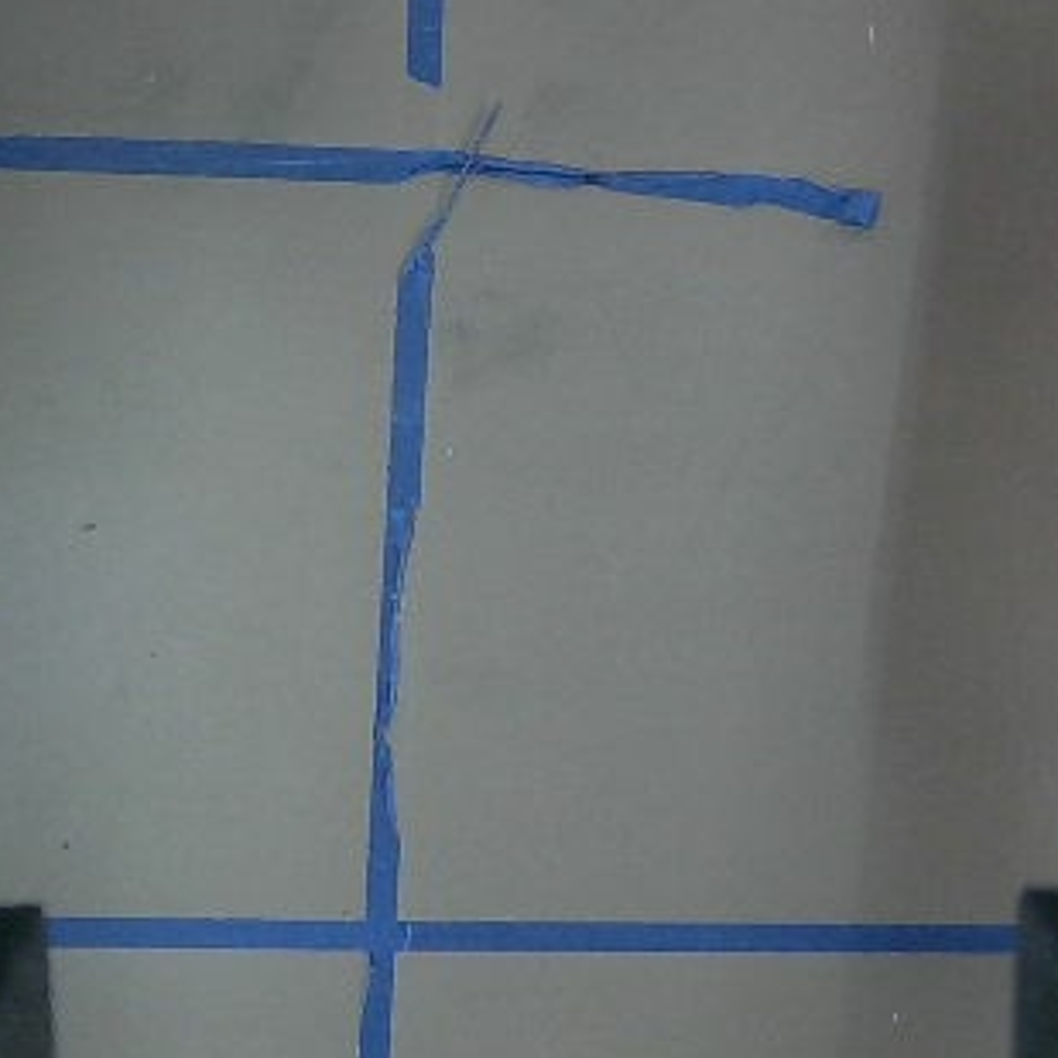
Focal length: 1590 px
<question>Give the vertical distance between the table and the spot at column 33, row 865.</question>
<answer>0.0 cm</answer>
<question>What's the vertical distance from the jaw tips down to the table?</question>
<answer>31.0 cm</answer>
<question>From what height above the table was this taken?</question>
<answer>45.8 cm</answer>
